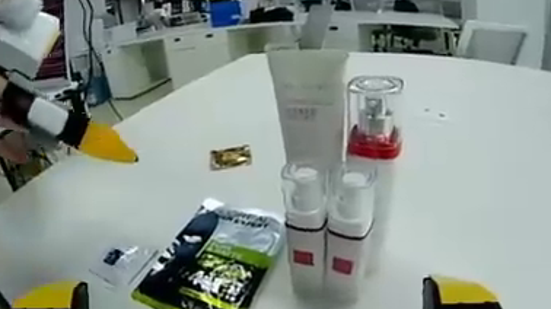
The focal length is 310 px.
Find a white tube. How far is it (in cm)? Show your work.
Position in the image: (306, 75)
Edge pixels: (279, 110), (343, 110)
Size in the image = 343 - 279 = 64 px
Physical size ~ 4.9 cm
Depth = focal length * physical size / size in the image = 310 * 4.9 / 64 = 23.7 cm
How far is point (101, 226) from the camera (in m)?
0.365
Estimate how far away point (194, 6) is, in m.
4.958
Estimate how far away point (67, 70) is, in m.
0.590
